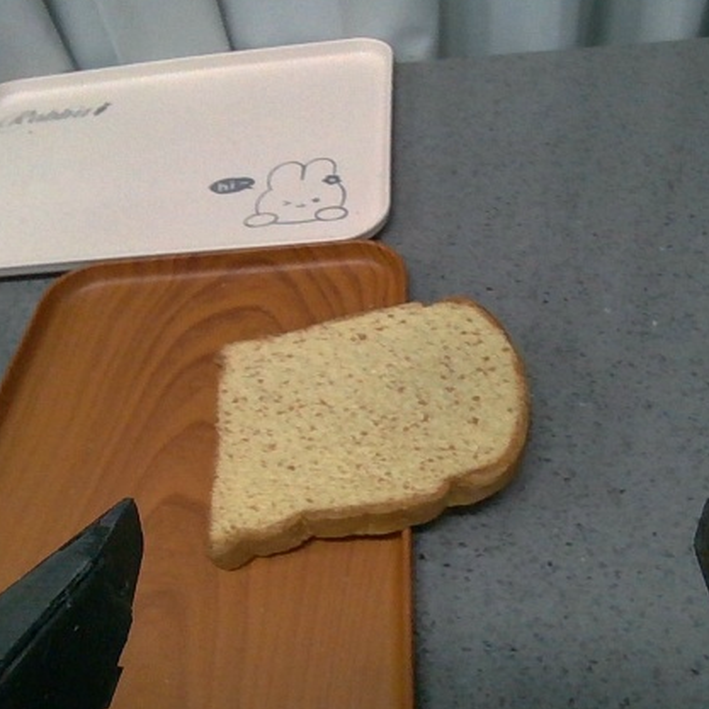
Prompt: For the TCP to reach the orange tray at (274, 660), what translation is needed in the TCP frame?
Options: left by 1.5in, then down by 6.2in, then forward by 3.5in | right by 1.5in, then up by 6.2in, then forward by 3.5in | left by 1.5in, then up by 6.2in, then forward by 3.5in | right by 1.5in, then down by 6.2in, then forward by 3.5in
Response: left by 1.5in, then down by 6.2in, then forward by 3.5in

